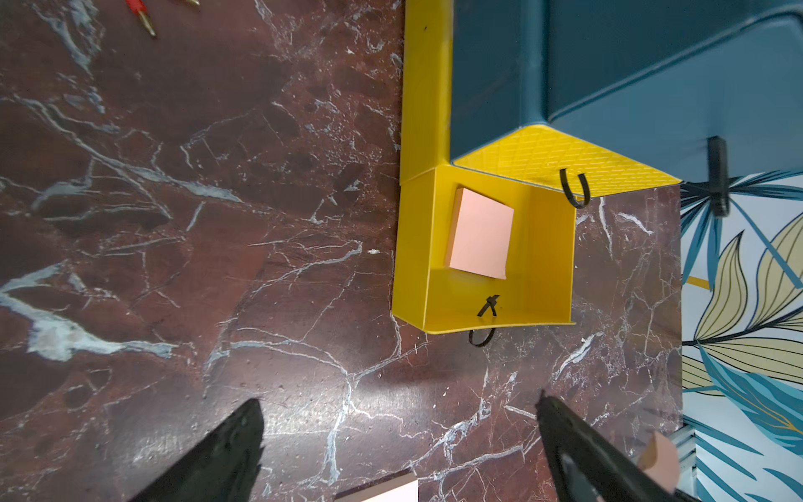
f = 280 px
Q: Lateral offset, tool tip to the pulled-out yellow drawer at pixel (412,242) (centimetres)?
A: 1.0 centimetres to the right
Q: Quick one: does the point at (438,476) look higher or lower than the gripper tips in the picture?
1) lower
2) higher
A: 1
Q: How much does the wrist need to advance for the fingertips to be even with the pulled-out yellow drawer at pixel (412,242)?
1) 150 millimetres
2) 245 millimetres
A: 1
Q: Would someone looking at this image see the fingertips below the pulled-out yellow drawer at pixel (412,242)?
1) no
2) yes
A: 2
